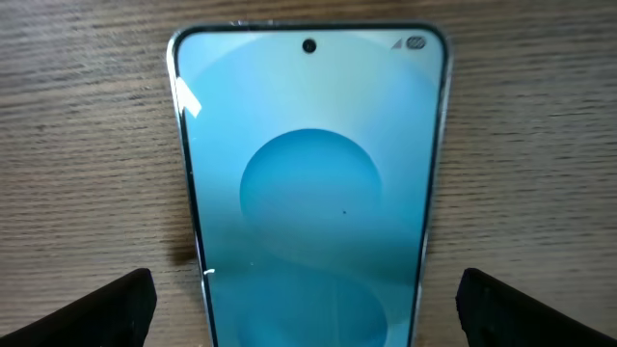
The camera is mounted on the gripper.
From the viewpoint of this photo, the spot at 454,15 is 8.3 cm away.
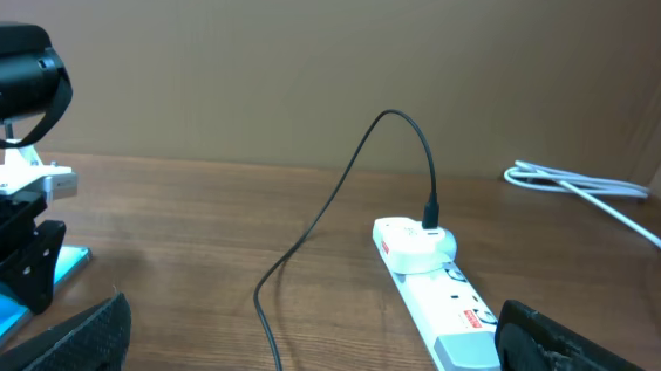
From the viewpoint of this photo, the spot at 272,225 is 46.8 cm away.
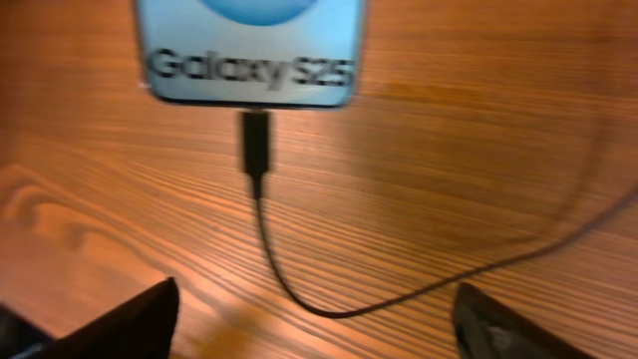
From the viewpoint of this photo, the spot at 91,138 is 46.9 cm away.
